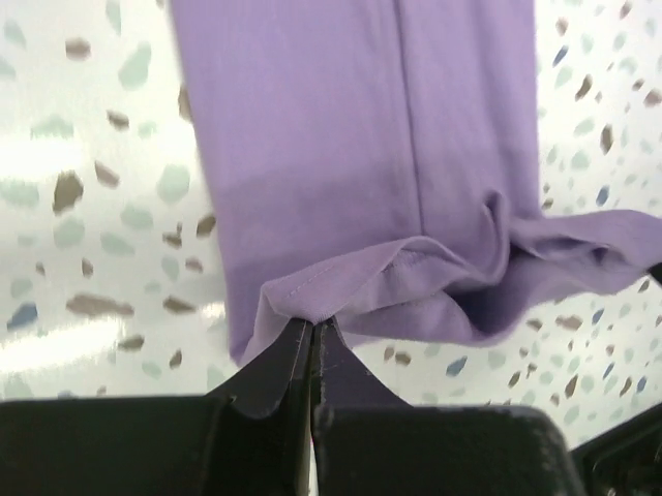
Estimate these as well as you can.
1. Pick the farther one: the point at 325,362 or the point at 562,328.
point at 562,328
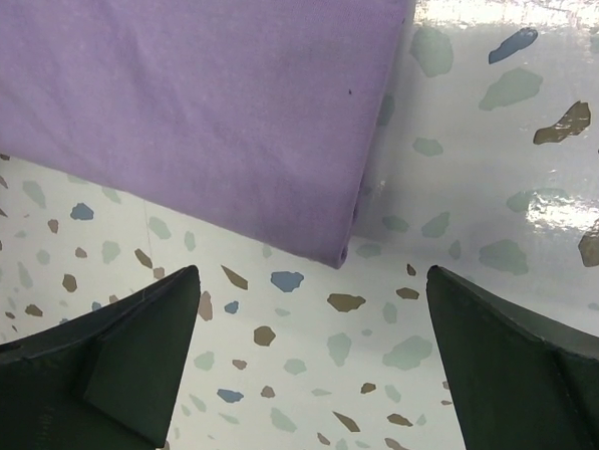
2. Pick the farther one: the point at 264,83 or the point at 157,391.
point at 264,83
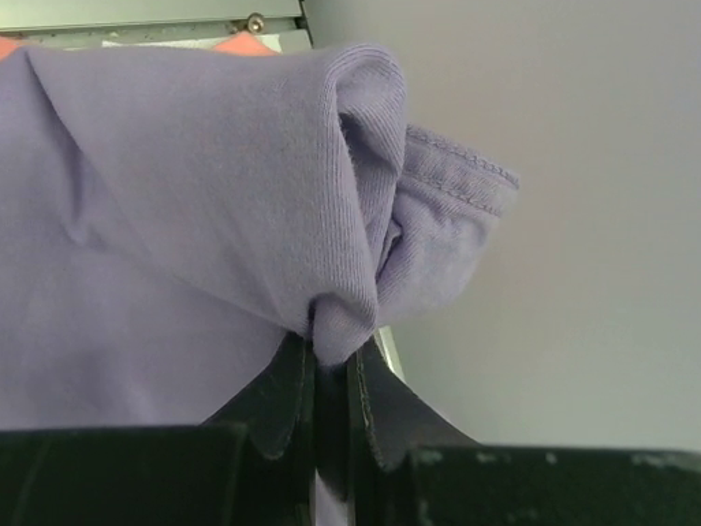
3. Pick the farther one: the point at 55,174 or the point at 323,150.
point at 55,174
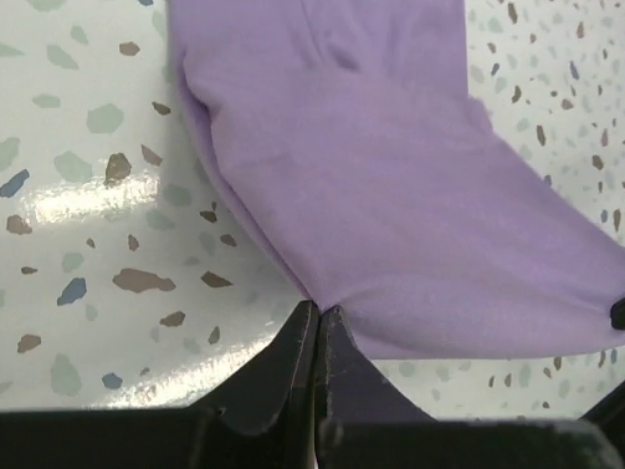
4. Pick the farther one: the point at 603,223 or the point at 420,168.
point at 603,223
